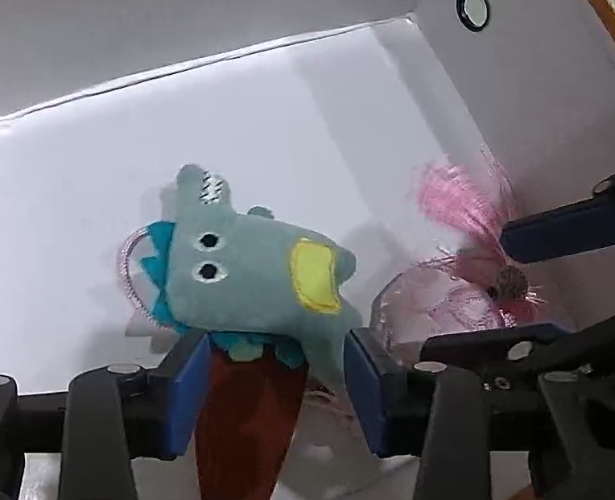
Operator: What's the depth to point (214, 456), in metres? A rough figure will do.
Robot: 0.22
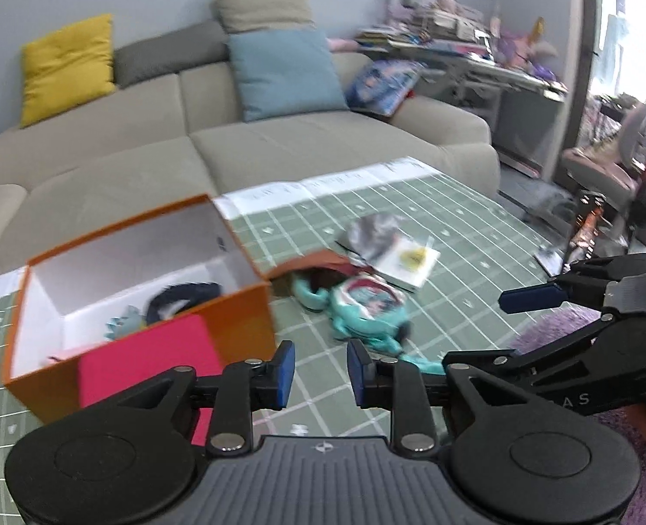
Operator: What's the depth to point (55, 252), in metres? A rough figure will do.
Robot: 0.32
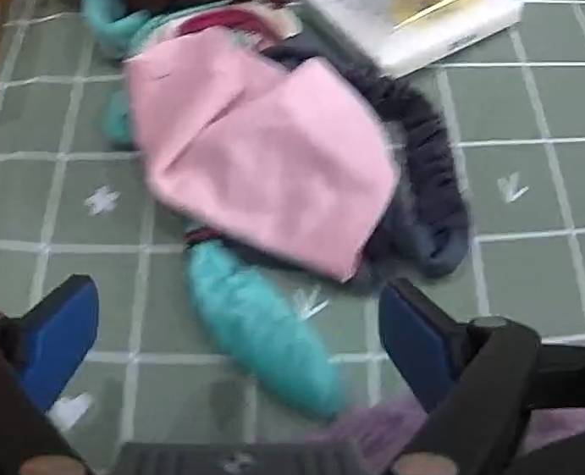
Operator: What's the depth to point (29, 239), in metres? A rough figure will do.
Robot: 0.26
